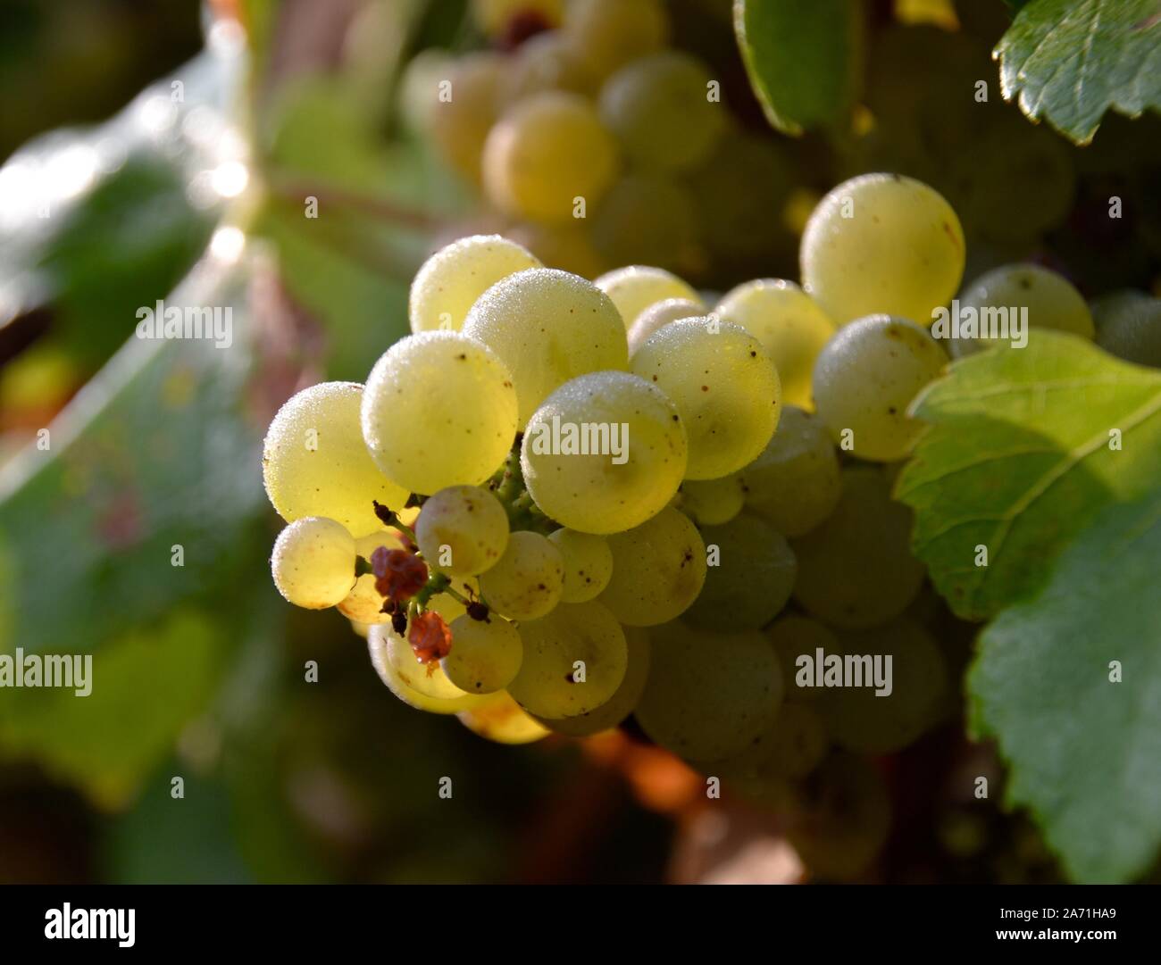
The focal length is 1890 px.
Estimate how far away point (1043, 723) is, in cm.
14.9
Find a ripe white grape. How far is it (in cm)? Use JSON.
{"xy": [548, 330], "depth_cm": 15.9}
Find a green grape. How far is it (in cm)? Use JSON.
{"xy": [882, 249], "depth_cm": 17.6}
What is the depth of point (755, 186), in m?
0.227
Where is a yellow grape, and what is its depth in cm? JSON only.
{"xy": [325, 461], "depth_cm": 15.9}
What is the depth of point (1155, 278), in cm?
19.8
